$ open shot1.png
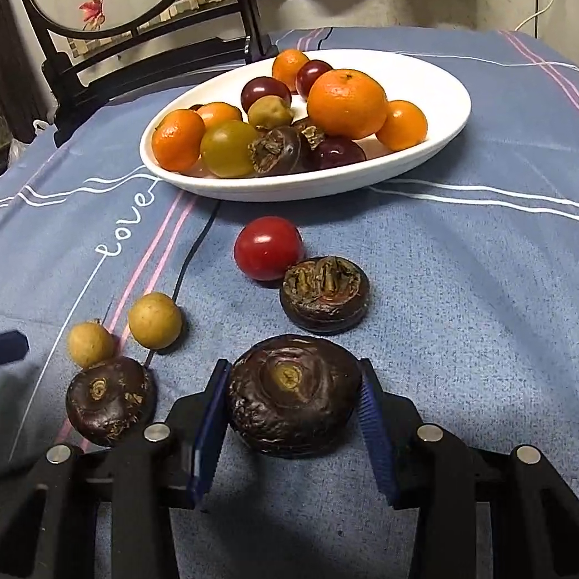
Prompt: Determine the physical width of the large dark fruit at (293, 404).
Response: I'd say 4.2 centimetres.

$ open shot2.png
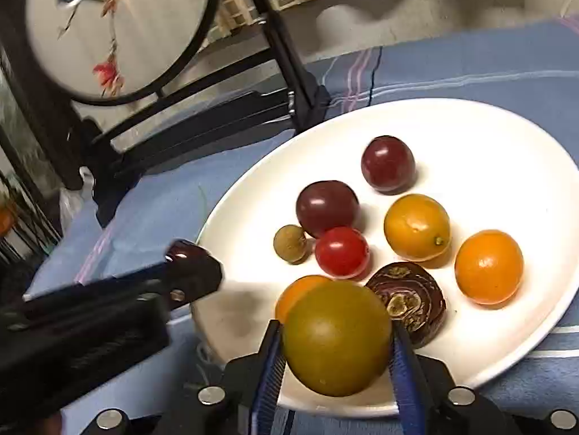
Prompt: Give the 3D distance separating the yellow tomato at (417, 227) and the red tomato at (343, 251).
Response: My estimate is 4.2 centimetres.

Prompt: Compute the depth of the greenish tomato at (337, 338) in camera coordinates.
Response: Roughly 9.9 centimetres.

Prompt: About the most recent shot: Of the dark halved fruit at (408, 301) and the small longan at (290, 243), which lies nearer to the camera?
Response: Closer: the dark halved fruit

